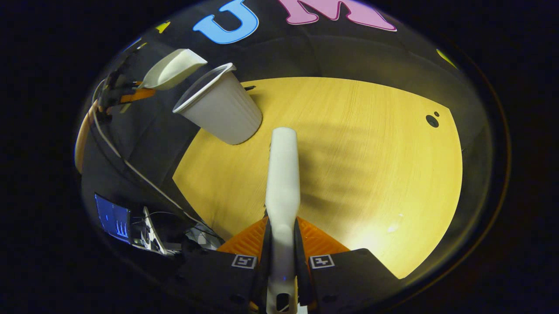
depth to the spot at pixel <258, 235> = 10.0 cm
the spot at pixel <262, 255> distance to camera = 7.2 cm
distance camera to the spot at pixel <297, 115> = 38.7 cm
